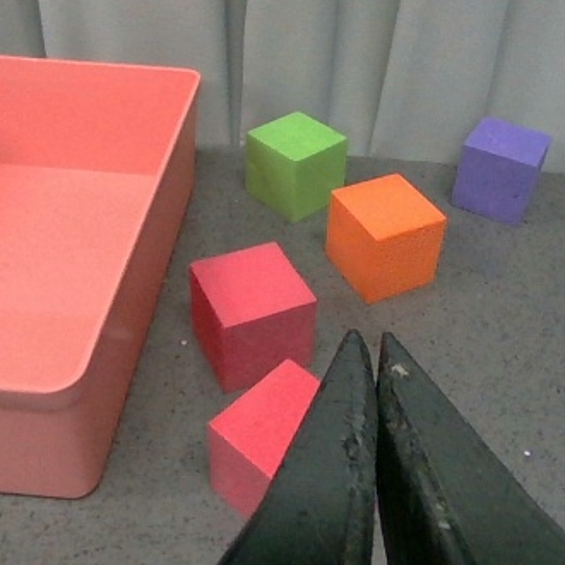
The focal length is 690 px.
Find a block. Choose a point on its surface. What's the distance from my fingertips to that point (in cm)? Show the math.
Where the fingertips would meet: at (365, 357), depth ≈ 10.2 cm
Block: at (384, 240), depth ≈ 45.8 cm
Forward = object depth - fingertip depth = 45.8 - 10.2 = 35.6 cm
Right of the fingertips ≈ 4.8 cm
Down from the fingertips ≈ -1.3 cm
Total distance = sqrt(forward^2 + right^2 + down^2) = sqrt(35.6^2 + 4.8^2 + (-1.3)^2) = 35.9 cm
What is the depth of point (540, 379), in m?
0.443
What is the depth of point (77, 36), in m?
0.611
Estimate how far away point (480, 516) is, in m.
0.065
